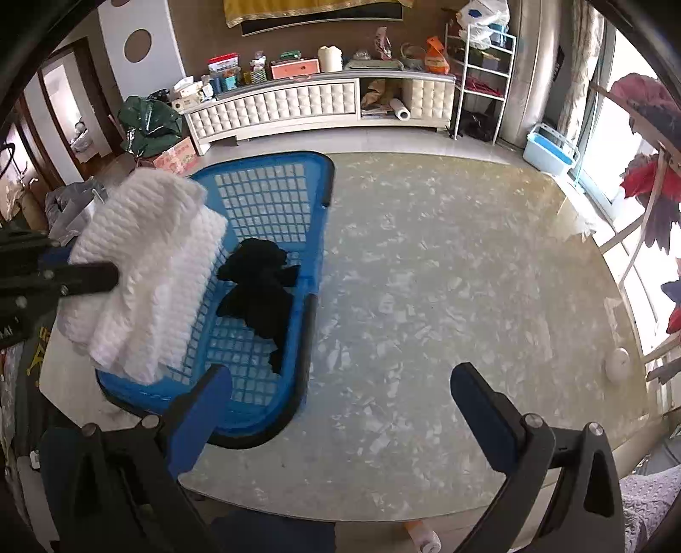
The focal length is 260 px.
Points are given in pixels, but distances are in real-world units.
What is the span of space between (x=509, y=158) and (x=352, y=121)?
1013 millimetres

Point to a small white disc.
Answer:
[617,363]

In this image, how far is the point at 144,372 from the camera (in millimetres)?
112

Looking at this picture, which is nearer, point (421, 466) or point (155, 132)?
point (421, 466)

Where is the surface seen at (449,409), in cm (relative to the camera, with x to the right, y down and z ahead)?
(10.7, 11.9, 22.7)

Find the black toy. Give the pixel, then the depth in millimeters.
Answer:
(259, 289), 270 millimeters

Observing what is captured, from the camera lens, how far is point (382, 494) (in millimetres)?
185

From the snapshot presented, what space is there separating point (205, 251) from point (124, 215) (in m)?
0.058

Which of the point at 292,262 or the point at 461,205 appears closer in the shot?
the point at 292,262

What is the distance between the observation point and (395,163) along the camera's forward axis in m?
0.450

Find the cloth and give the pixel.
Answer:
(149, 271)

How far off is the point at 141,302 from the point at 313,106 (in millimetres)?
1590

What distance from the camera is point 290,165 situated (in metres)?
0.253

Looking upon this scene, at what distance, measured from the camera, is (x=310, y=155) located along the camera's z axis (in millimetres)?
244

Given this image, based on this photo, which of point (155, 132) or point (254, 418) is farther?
point (155, 132)

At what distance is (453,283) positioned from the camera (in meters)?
0.305

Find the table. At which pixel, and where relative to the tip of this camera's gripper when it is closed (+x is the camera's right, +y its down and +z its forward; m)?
(447, 298), offset (0.123, -0.027, 0.165)

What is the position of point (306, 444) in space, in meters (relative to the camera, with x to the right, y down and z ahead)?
(-0.034, 0.147, 0.216)

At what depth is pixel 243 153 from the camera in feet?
4.490

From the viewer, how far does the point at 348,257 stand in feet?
1.090

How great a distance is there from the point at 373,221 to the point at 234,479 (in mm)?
370
